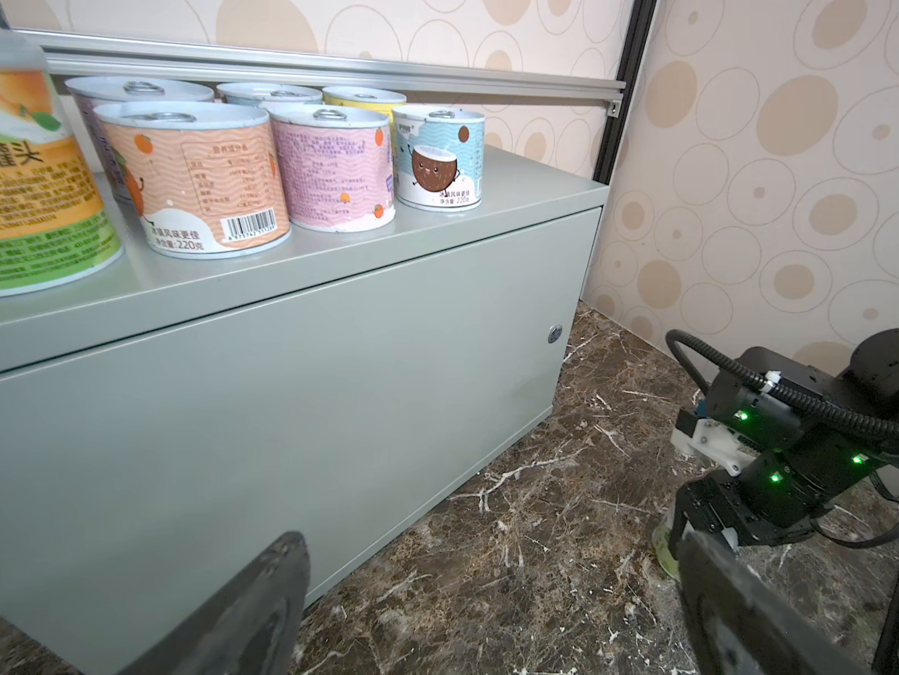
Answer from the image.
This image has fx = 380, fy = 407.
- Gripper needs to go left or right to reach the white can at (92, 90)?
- left
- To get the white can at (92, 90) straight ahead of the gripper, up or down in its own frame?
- Up.
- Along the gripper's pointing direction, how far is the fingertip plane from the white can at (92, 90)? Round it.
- About 20 centimeters.
